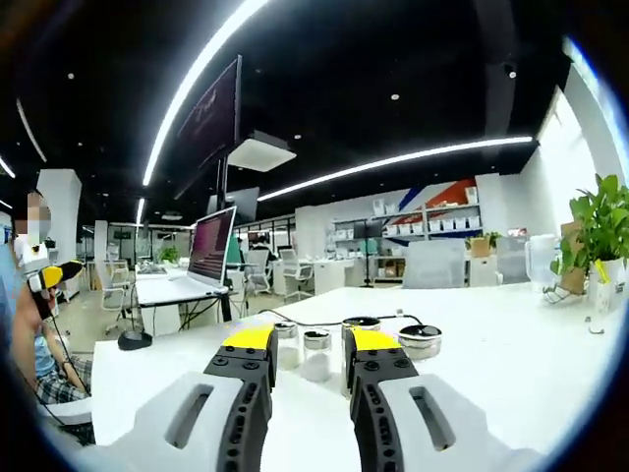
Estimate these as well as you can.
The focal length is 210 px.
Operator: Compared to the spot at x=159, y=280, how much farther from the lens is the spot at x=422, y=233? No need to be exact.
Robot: Roughly 13 ft.
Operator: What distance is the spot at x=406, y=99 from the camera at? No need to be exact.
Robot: It's about 7 ft away.
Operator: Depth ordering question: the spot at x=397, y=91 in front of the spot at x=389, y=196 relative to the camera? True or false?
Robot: True.
